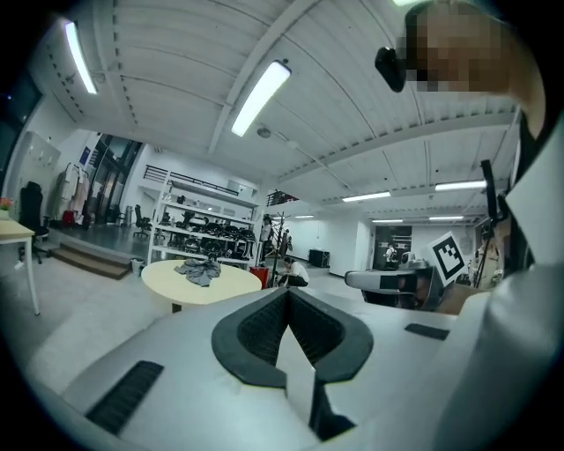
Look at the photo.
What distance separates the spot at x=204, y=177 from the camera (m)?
The camera sees the spot at x=204, y=177 at a depth of 7.11 m.

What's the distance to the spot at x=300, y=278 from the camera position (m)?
From the lens, the spot at x=300, y=278 is about 2.98 m away.

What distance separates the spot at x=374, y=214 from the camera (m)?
Looking through the camera, the spot at x=374, y=214 is about 5.13 m away.

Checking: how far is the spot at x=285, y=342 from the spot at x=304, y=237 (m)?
The vector from the spot at x=285, y=342 to the spot at x=304, y=237 has a length of 5.69 m.

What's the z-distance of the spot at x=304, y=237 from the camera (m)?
Relative to the camera, the spot at x=304, y=237 sits at a depth of 6.82 m.

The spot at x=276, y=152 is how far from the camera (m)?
The distance between the camera and the spot at x=276, y=152 comes out to 2.59 m.

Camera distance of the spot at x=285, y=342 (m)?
The range from the camera to the spot at x=285, y=342 is 1.27 m.

